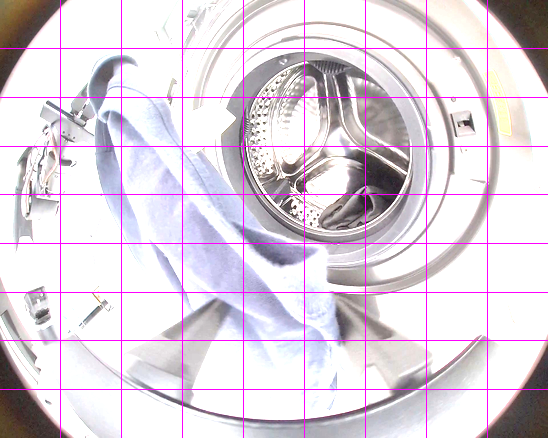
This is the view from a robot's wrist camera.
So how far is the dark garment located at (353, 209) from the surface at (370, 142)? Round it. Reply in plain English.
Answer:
About 9 in, straight-line.
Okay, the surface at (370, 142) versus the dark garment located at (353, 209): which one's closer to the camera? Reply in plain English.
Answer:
The dark garment located at (353, 209) is nearer the lens.
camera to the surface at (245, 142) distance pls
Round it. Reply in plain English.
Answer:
Roughly 11 in.
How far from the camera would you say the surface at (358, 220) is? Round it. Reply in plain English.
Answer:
Roughly 10 in from the viewpoint.
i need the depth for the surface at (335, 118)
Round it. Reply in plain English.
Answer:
Its depth is about 13 in.
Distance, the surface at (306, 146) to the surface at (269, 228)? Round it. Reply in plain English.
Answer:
It comes to 12 in.
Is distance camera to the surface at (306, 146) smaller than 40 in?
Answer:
yes
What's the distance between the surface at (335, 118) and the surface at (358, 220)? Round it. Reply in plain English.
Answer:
approx 11 in
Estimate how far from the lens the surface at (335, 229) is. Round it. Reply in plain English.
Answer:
11 in.
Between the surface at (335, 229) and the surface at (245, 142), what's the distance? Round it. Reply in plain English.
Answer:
~10 in
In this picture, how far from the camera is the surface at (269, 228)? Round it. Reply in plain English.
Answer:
About 12 in.
